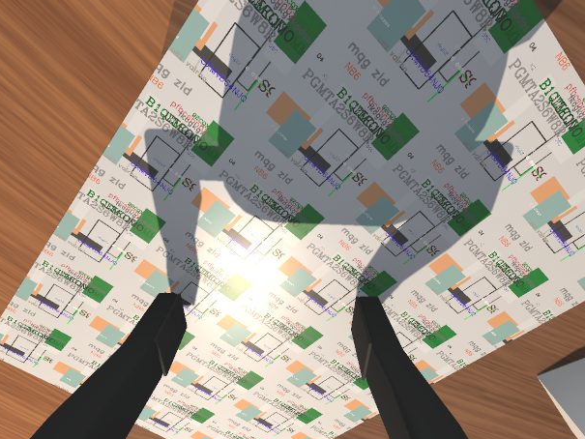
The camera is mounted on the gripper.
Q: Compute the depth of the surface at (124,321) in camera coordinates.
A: 6.1 inches
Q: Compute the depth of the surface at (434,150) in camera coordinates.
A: 4.4 inches
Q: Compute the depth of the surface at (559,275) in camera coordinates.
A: 5.3 inches
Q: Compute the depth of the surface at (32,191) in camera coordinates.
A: 4.9 inches
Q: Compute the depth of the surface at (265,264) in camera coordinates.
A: 5.4 inches
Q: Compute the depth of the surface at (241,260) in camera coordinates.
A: 5.3 inches
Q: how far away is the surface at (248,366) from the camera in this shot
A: 6.6 inches
